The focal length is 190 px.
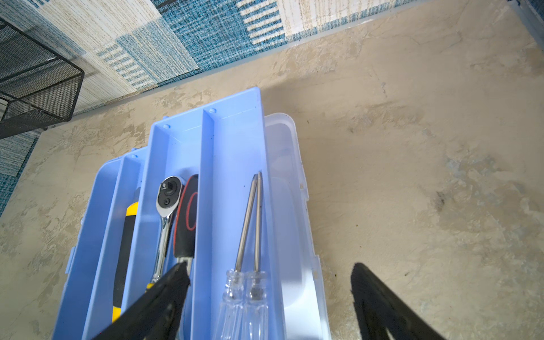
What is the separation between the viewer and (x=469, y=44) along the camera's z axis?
9.96 inches

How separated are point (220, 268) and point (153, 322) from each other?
0.283ft

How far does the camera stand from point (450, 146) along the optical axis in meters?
0.221

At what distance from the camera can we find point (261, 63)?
371 mm

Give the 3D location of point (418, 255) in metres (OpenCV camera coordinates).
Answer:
(0.154, 0.085, 0.197)

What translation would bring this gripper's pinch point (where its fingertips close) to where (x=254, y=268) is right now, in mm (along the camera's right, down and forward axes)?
(-9, 17, 43)

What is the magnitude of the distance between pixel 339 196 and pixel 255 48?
1.117 ft

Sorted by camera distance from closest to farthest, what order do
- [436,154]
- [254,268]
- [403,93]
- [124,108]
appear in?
1. [254,268]
2. [436,154]
3. [403,93]
4. [124,108]

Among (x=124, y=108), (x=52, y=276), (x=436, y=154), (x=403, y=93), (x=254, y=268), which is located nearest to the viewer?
(x=254, y=268)

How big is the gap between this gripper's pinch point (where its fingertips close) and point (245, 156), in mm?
109

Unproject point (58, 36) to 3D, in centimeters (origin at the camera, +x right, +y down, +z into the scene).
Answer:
(-43.4, -25.2, 39.4)

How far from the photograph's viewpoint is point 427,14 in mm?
289

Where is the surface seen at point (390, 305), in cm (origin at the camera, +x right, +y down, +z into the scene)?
(4.3, 4.6, 6.8)

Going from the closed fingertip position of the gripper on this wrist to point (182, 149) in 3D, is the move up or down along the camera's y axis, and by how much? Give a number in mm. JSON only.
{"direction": "up", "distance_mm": 70}

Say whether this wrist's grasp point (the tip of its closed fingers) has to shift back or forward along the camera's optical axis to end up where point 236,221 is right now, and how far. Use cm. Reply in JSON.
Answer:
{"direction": "forward", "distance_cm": 6.8}

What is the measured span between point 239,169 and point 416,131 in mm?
223

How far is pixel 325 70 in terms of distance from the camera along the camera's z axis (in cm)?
31.5

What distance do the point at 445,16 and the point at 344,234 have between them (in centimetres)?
33.0

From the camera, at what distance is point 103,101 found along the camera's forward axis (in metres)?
0.545

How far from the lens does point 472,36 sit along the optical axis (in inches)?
10.03

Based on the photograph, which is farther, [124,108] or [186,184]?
[124,108]

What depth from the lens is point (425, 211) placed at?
20.8cm

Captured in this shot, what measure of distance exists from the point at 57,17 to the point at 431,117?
648 millimetres

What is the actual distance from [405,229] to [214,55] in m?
0.454

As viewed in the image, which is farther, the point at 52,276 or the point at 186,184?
the point at 52,276

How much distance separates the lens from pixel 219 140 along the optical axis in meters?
0.198

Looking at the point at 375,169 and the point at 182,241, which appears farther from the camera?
the point at 375,169
